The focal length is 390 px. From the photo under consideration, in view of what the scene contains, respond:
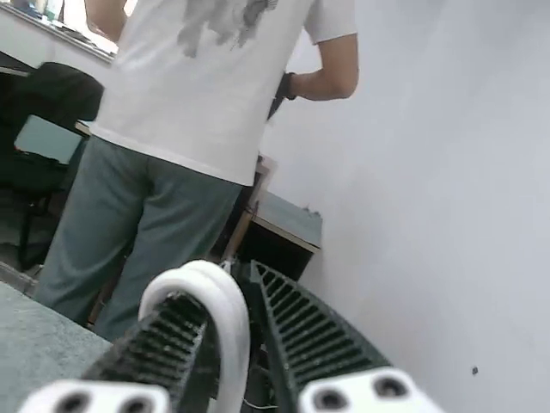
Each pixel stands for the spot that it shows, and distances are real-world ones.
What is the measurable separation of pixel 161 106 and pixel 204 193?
0.186m

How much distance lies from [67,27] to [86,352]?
1792mm

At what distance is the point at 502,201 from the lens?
3.058 ft

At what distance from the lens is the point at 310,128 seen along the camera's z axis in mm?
1613

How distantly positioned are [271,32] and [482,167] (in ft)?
2.372

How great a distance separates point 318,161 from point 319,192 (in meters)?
0.130

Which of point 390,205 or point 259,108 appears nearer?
point 259,108

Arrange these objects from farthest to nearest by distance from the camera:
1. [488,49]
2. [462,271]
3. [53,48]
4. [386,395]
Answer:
[53,48] → [488,49] → [462,271] → [386,395]

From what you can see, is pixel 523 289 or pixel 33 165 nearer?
pixel 523 289

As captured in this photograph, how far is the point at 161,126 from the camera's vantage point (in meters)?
0.757

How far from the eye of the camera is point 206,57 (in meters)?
0.727

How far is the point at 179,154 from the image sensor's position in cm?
76.8

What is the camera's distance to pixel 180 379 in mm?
84

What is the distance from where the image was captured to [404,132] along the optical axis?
1529mm

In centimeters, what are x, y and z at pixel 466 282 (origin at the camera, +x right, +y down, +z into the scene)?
(46.5, 19.1, 92.4)

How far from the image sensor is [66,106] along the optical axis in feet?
5.246

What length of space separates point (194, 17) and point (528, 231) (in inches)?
30.57

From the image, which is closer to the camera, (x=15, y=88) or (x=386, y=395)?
(x=386, y=395)

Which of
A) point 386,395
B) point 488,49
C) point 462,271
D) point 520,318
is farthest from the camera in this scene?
point 488,49

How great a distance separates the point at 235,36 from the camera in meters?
0.719

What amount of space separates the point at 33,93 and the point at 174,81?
118.3 centimetres

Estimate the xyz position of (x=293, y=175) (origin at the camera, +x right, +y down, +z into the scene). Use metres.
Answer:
(0.103, -0.110, 1.653)

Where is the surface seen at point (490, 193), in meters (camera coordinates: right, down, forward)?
(0.562, -0.022, 0.996)
